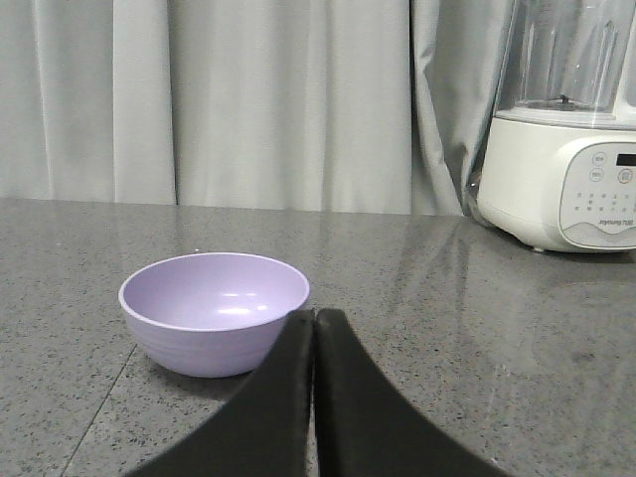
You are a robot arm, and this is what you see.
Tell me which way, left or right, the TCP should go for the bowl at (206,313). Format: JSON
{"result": "left"}
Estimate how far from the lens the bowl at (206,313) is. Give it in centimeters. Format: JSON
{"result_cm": 40.2}
